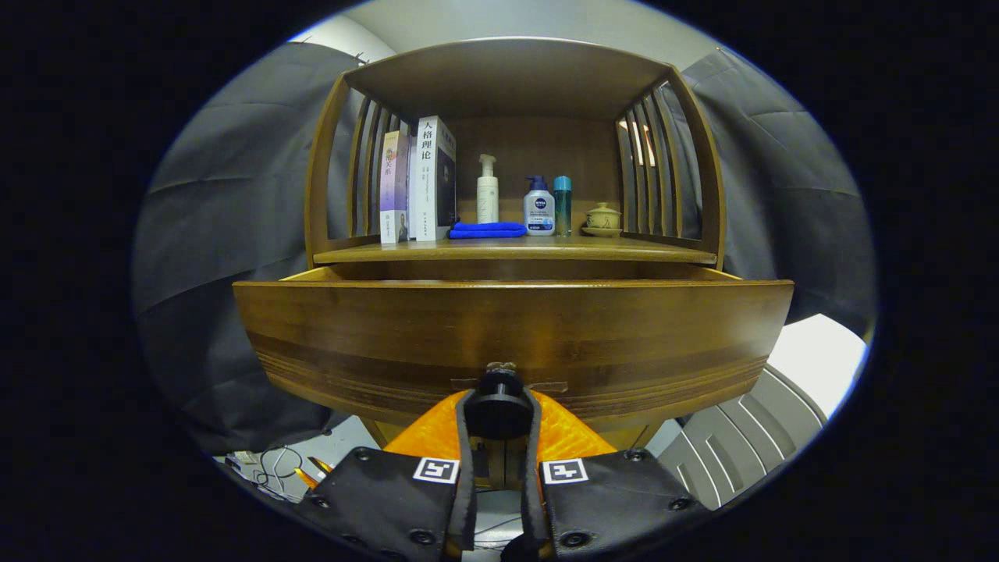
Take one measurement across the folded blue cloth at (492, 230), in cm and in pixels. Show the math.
Actual size ≈ 13.2 cm
Edge pixels: (450, 230), (527, 230)
Size in pixels = 527 − 450 = 77 px
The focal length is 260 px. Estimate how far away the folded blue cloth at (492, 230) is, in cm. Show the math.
Depth = focal length × actual size / size in pixels = 260 × 13.2 / 77 = 44.6 cm
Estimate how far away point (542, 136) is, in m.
0.507
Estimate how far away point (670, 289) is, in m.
0.128
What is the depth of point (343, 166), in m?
0.713
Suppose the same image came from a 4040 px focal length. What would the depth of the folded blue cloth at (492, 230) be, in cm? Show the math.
Depth = focal length × actual size / size in pixels = 4040 × 13.2 / 77 = 692.6 cm
